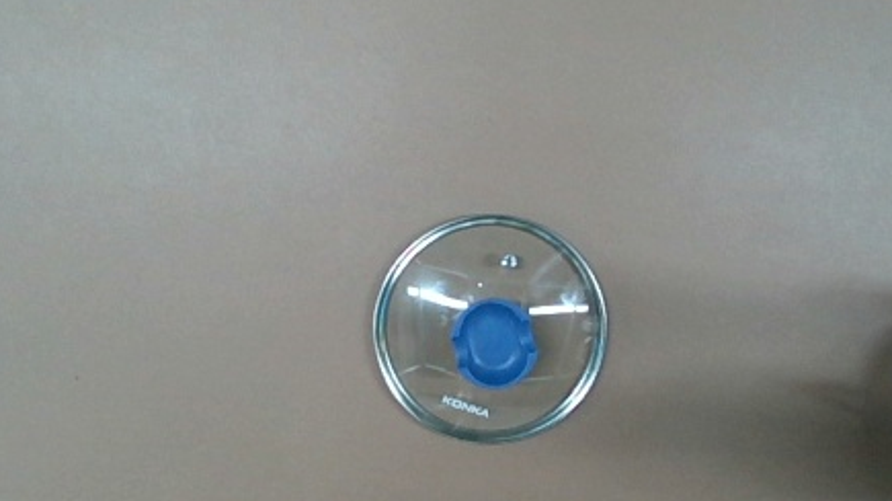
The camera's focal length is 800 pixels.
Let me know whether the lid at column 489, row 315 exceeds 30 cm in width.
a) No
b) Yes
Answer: a
